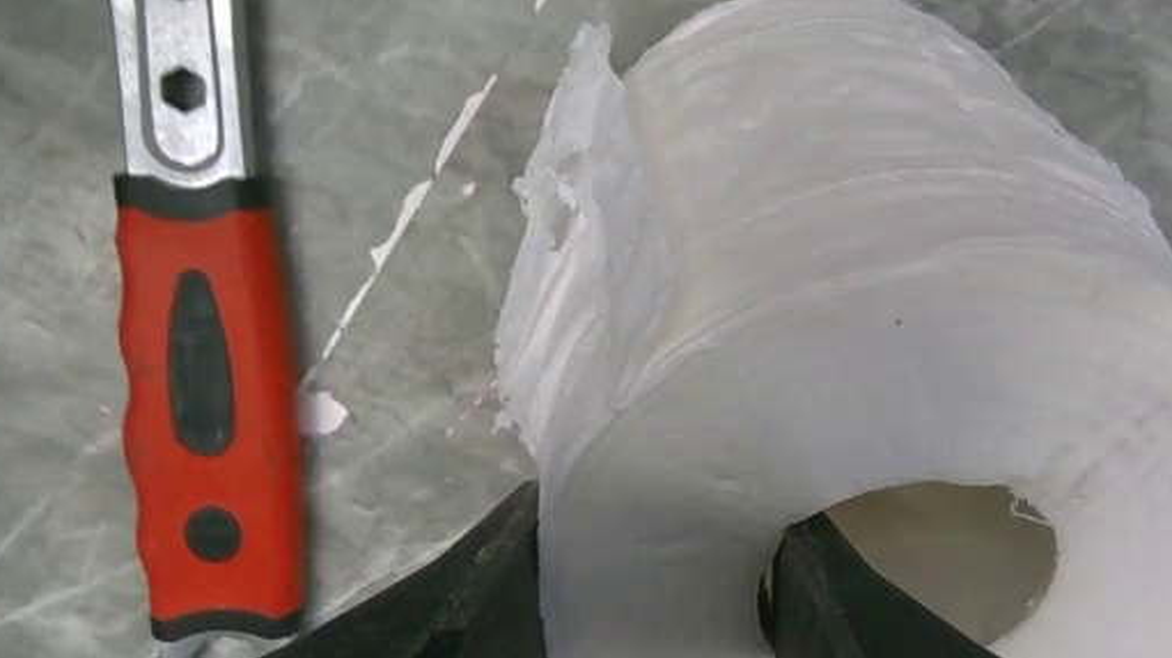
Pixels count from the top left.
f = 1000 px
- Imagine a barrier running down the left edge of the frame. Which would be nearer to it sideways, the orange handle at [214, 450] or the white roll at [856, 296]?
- the orange handle
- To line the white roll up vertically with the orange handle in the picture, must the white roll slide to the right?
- no
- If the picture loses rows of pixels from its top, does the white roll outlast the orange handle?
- no
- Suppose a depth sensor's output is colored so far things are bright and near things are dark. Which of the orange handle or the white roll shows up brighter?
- the orange handle
